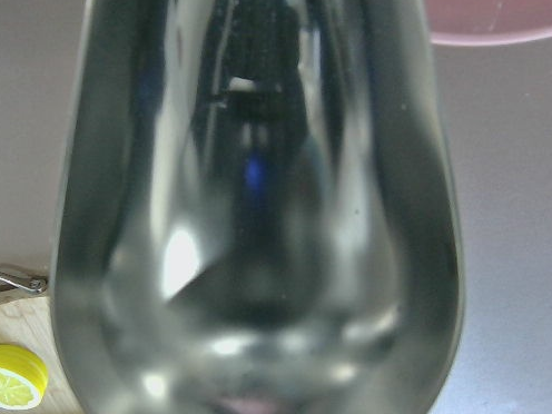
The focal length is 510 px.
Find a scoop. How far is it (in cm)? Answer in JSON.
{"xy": [256, 269], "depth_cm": 10.6}
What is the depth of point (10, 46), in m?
0.28
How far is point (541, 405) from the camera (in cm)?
42.7
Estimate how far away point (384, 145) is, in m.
0.12
